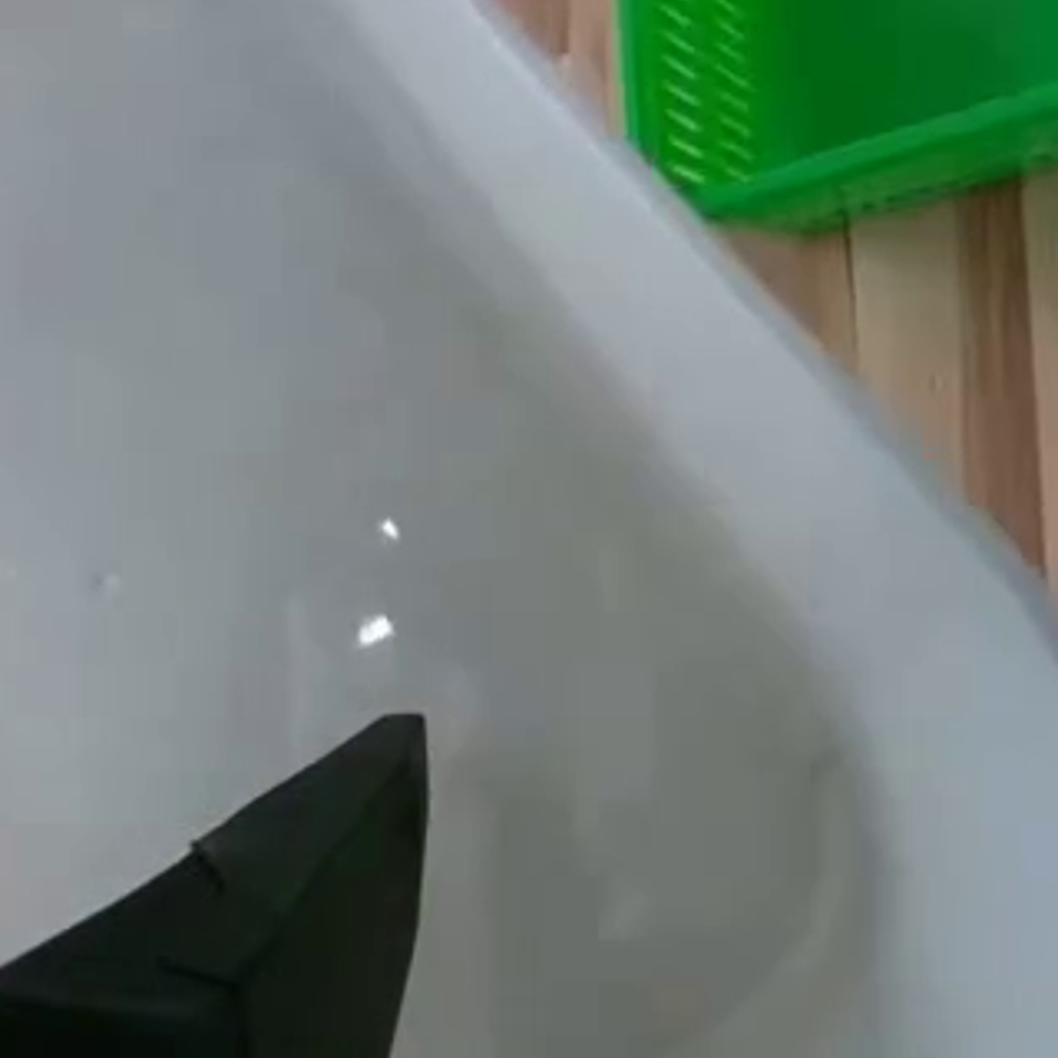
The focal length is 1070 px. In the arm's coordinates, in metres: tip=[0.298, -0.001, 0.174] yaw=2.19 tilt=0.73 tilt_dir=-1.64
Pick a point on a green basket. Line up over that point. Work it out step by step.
Green basket: at (834, 94)
Spot straight below the gripper: (1027, 713)
Gap right in the picture: about -0.042 m
Gap up in the picture: about 0.170 m
Picture right, in the arm's axes = (cos(yaw), sin(yaw)) = (cos(2.19), sin(2.19)) = (-0.580, 0.814)
Picture up, in the arm's axes = (-sin(yaw), cos(yaw)) = (-0.814, -0.580)
Move = gap right * picture right + gap up * picture up = -0.042 * (-0.580, 0.814) + 0.170 * (-0.814, -0.580) = (-0.114, -0.133) m
Goal = tip + move = (0.298, -0.001) + (-0.114, -0.133) = (0.184, -0.134) m
Length of the move = sqrt((-0.114)^2 + (-0.133)^2) = 0.175 m
Lined up already (within 0.02 m)? 0.175 >= 0.02, so no
